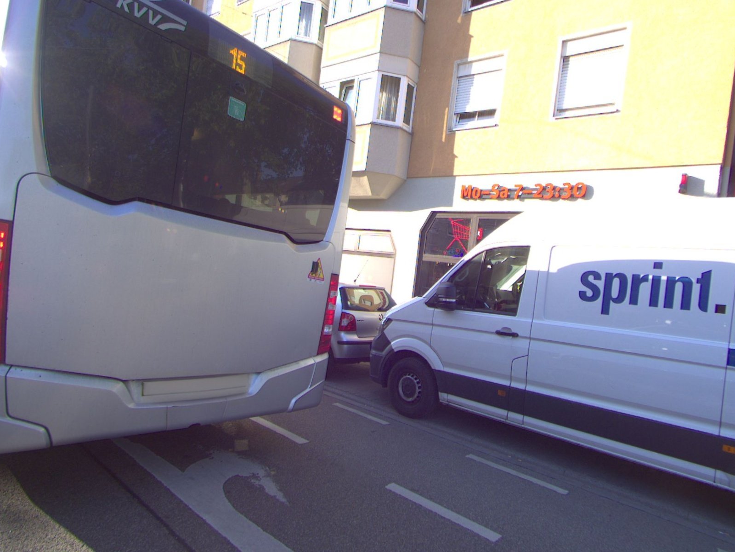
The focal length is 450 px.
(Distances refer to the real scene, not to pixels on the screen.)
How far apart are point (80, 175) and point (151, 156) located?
1.28 ft

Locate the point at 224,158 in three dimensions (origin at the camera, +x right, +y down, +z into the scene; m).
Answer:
(-0.94, -0.75, 3.09)

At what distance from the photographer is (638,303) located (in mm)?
3818

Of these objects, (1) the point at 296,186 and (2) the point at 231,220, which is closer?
(2) the point at 231,220

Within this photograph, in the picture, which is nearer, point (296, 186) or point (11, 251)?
point (11, 251)

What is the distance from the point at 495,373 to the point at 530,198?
19.3 ft

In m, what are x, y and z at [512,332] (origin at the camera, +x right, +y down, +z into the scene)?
(1.49, 0.56, 4.57)

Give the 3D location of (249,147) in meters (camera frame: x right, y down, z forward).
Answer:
(-0.81, -0.86, 3.22)

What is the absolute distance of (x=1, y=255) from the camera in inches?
91.7

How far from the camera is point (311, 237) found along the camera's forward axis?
12.2 ft

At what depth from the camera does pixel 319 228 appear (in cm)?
378

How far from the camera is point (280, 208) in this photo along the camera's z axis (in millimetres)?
3437

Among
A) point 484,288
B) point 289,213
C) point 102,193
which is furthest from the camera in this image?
point 484,288

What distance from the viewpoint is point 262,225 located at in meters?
3.35

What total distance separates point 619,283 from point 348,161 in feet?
8.63

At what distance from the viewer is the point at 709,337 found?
11.4ft

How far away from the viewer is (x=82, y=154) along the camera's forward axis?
2.49 m

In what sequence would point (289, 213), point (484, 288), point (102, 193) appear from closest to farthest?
point (102, 193) → point (289, 213) → point (484, 288)

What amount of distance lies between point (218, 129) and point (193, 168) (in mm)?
330

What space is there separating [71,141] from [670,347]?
14.5 feet

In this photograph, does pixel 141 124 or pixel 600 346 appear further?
pixel 600 346

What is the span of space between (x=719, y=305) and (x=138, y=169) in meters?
4.25

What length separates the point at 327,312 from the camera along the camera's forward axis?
3.91m
